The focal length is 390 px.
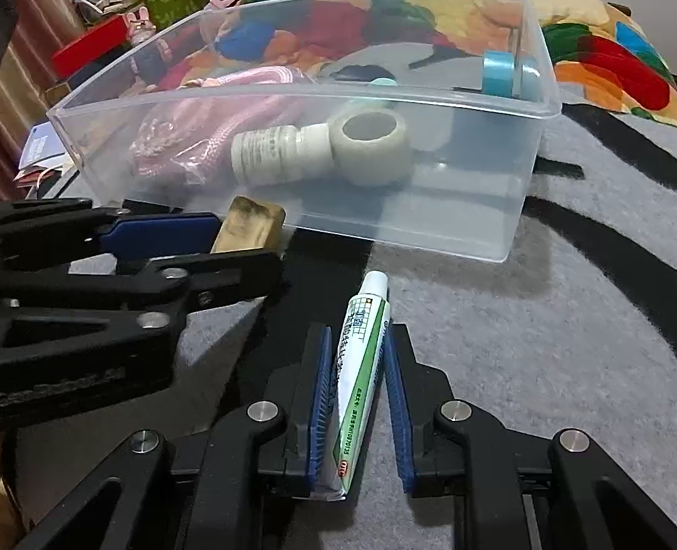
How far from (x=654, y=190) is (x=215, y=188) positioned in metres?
0.230

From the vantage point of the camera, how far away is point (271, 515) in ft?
0.337

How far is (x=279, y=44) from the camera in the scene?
255mm

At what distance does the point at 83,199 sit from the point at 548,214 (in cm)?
21.9

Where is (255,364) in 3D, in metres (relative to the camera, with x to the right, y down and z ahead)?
(-0.031, 0.033, 0.139)

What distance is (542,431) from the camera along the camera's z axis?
0.104 metres

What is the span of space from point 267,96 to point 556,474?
0.442ft

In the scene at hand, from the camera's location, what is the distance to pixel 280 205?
0.167m

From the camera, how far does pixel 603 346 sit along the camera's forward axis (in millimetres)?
116

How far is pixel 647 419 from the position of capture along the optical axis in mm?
94

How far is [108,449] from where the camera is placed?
0.122m

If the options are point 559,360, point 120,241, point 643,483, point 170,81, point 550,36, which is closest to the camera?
point 643,483

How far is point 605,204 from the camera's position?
0.509 feet

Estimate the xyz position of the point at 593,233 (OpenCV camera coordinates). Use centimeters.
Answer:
(11.5, -1.7, 14.7)

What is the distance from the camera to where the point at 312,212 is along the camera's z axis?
16.4 centimetres

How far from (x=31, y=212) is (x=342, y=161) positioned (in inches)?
5.13

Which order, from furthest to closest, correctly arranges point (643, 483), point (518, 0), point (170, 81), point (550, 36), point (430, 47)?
point (550, 36), point (170, 81), point (430, 47), point (518, 0), point (643, 483)

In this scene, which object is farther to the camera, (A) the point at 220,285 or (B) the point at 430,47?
(B) the point at 430,47

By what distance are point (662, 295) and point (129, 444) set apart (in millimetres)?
185

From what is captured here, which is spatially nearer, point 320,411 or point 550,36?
point 320,411

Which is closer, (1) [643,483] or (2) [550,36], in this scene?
(1) [643,483]

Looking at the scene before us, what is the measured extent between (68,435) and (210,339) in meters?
0.083

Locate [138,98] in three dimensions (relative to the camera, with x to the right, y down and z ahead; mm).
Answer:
(-90, -76, 142)
